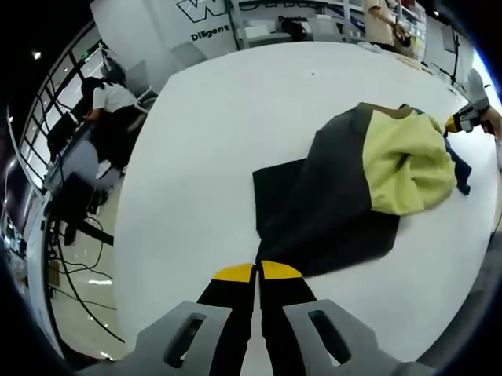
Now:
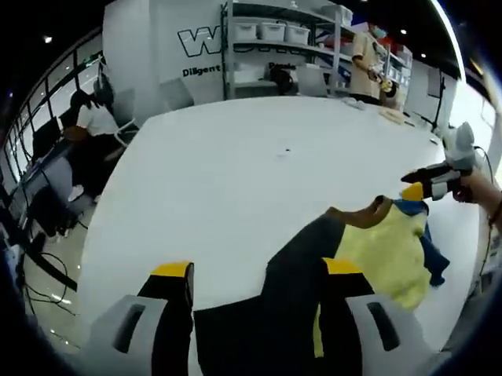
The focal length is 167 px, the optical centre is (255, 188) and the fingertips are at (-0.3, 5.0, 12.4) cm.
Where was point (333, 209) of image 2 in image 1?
[360, 105]
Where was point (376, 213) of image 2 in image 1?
[400, 110]
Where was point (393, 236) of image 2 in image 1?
[416, 132]
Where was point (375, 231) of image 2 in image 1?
[401, 123]
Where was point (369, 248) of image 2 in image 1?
[395, 136]
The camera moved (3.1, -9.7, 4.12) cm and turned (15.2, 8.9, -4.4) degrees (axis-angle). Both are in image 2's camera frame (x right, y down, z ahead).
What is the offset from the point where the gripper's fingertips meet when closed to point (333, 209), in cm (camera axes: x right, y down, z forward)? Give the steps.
Match in image 1: (360, 105)
Lens distortion: too large to triangulate
Depth ≈ 23.7 cm
Right of the camera ≈ 12.1 cm
Down from the camera ≈ 3.4 cm
From the fingertips = (right, down, depth) − fingertips = (12.1, 3.4, 23.7) − (-0.3, 5.0, 12.4) = (12.4, -1.6, 11.3) cm
Between the fingers? no
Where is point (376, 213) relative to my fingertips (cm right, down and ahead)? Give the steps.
Match in image 1: (400, 110)
Lens distortion: too large to triangulate
Depth ≈ 22.5 cm
Right of the camera ≈ 20.5 cm
Down from the camera ≈ 4.2 cm
From the fingertips = (right, down, depth) − fingertips = (20.5, 4.2, 22.5) − (-0.3, 5.0, 12.4) = (20.8, -0.8, 10.1) cm
Between the fingers? no
